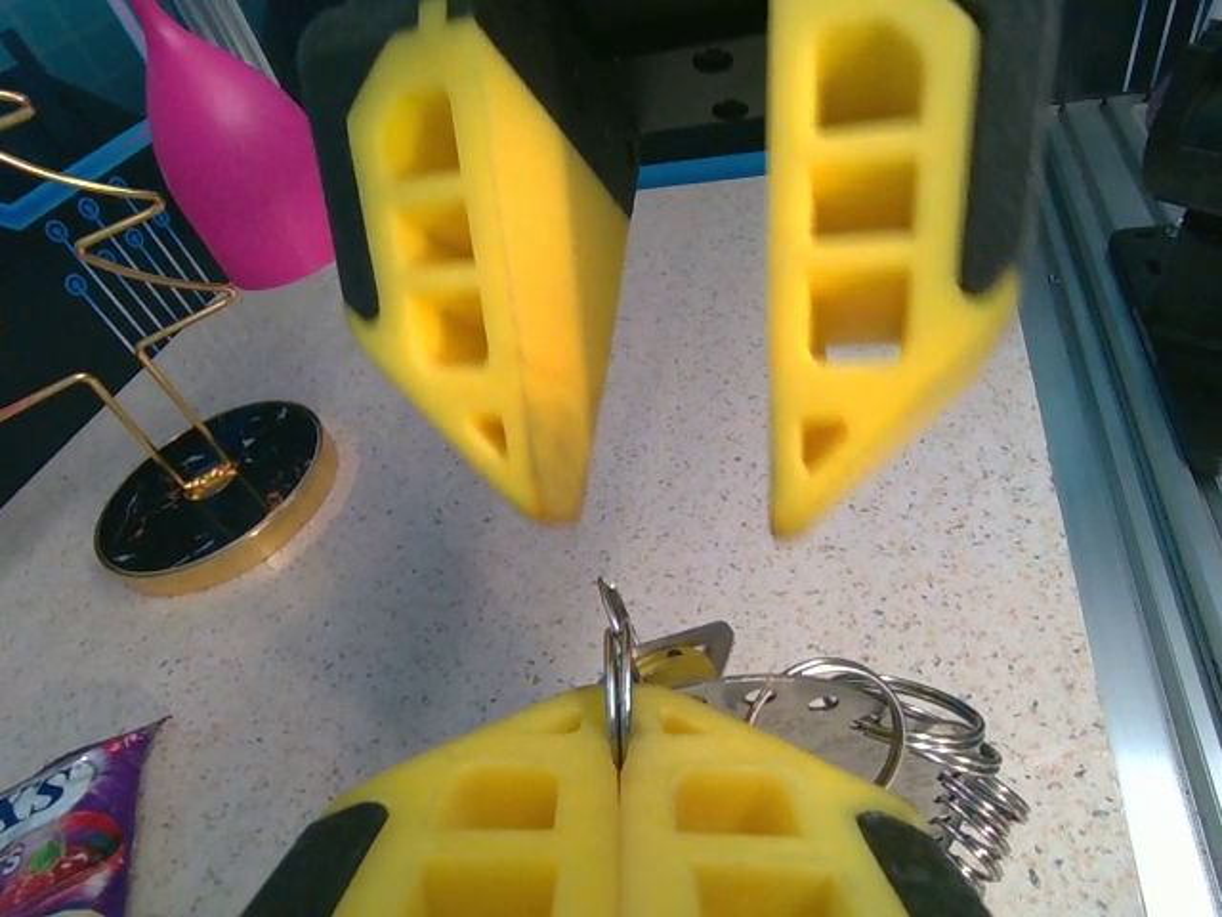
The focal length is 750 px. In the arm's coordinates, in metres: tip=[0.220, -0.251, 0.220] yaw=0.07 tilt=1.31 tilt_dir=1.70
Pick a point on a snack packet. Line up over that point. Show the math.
Snack packet: pixel (65, 820)
Going straight down, the gripper lands: below the picture
Offset right in the picture: about -0.286 m
Offset up in the picture: about 0.078 m
Picture right, in the arm's axes = (cos(yaw), sin(yaw)) = (cos(0.07), sin(0.07)) = (0.998, 0.070)
Picture up, in the arm's axes = (-sin(yaw), cos(yaw)) = (-0.070, 0.998)
Move = offset right * picture right + offset up * picture up = -0.286 * (0.998, 0.070) + 0.078 * (-0.070, 0.998) = (-0.291, 0.058) m
New position = tip + move = (0.220, -0.251) + (-0.291, 0.058) = (-0.071, -0.193) m
Length of the move = sqrt((-0.291)^2 + 0.058^2) = 0.297 m
Lined up before the move (within 0.02 m)? 0.297 >= 0.02, so no
